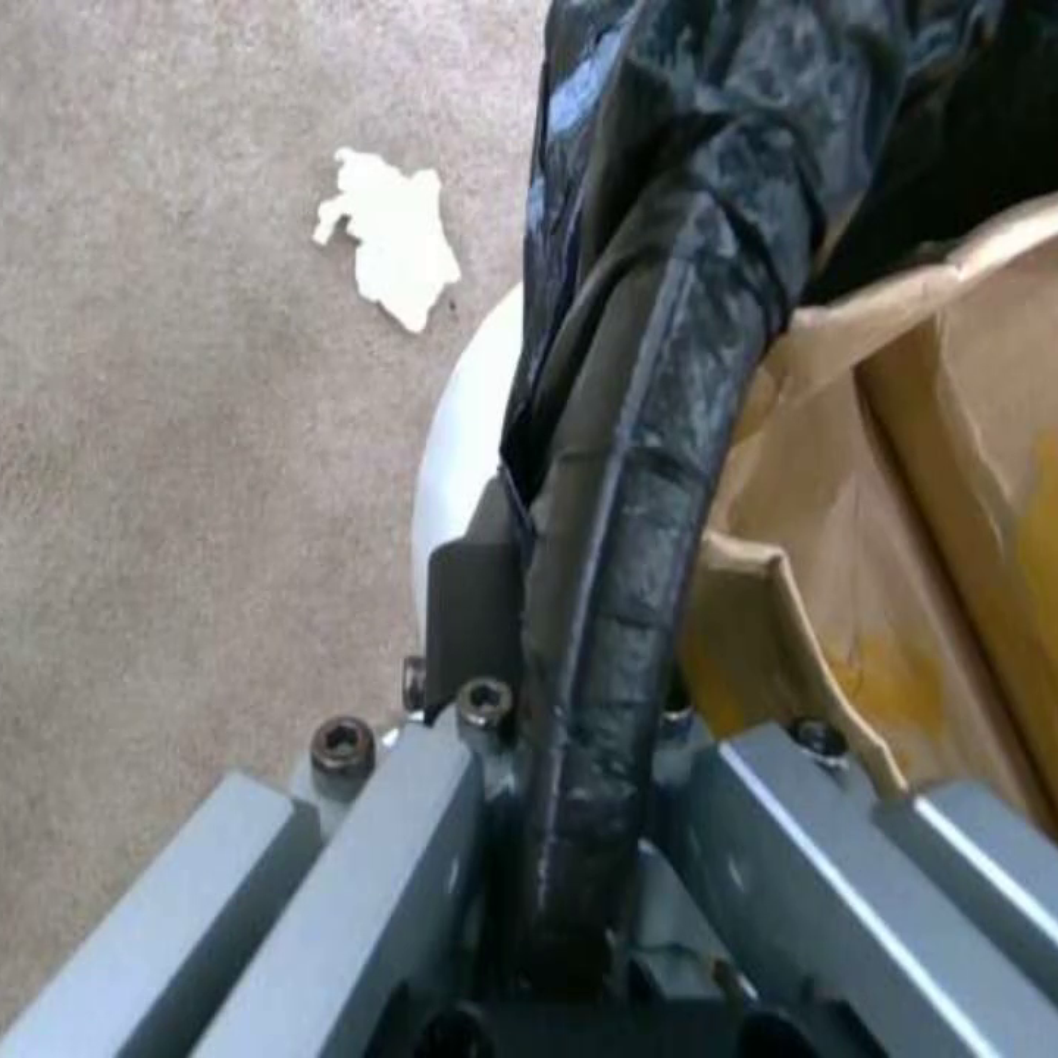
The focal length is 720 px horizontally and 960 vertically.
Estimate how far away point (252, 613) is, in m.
0.436
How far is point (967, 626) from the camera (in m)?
0.134
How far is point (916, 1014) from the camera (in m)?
0.062
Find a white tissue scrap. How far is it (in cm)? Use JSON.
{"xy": [404, 262], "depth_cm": 52.2}
